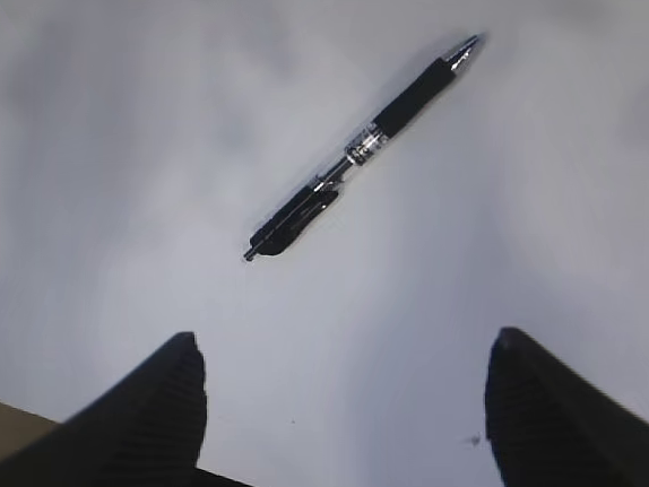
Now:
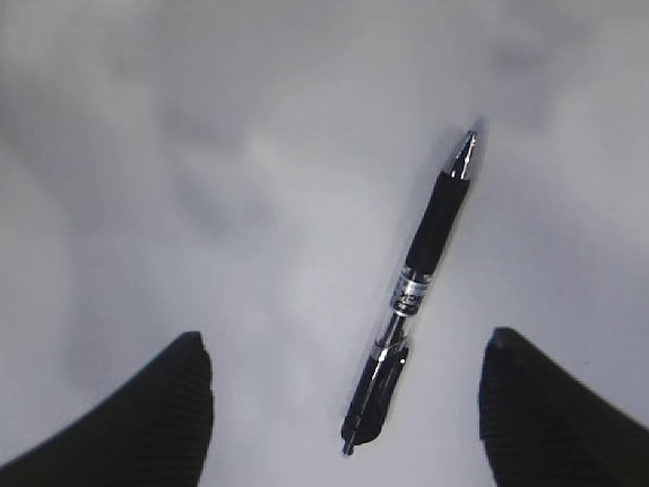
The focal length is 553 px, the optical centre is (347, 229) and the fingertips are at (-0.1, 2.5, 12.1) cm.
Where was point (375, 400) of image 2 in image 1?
[291, 224]
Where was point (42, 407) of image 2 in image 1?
out of view
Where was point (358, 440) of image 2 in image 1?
[264, 250]
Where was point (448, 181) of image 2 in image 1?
[439, 69]
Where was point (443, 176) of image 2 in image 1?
[438, 62]
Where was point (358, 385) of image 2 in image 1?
[284, 207]
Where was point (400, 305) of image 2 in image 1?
[354, 152]
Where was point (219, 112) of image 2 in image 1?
out of view
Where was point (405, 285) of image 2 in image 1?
[365, 137]
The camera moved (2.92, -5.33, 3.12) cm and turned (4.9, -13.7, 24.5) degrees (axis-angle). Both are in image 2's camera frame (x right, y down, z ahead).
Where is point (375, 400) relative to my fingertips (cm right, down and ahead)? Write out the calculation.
Match in image 1: (291, 224)
Lens distortion: small
With the camera's turn undone = (291, 224) rotated by (-4.9, 13.7, -24.5) degrees = (433, 266)
Parallax in y = 266 - 400 = -134 px
Pixels from centre = 266 - 229 = 37 px
Depth = (focal length * move down - pixels from centre * move ahead) / parallax = (553 * (-5.33) - 37 * 3.12) / (-134) = (-2947.49 - 115.44) / (-134) = -3062.93 / (-134) = 22.9 cm
Right of the camera = (x - centre x) * depth / focal length = (375 - 347) * 22.9 / 553 = 1.2 cm
Down from the camera = (y - centre y) * depth / focal length = (400 - 229) * 22.9 / 553 = 7.1 cm
Offset = (right, down, depth) - fingertips = (1.2, 7.1, 22.9) - (-0.1, 2.5, 12.1) = (1.3, 4.6, 10.8) cm
Is that point where the fingertips would close? no
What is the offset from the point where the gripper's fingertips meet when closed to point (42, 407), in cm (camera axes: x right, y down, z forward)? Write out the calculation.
Match in image 1: out of view, so can't triangulate
Estimated depth ~ 30.1 cm
Right of the camera ~ -16.4 cm
Down from the camera ~ 9.6 cm
Offset = (right, down, depth) - fingertips = (-16.4, 9.6, 30.1) - (-0.1, 2.5, 12.1) = (-16.3, 7.1, 18.0) cm
Is that point where the fingertips would close? no
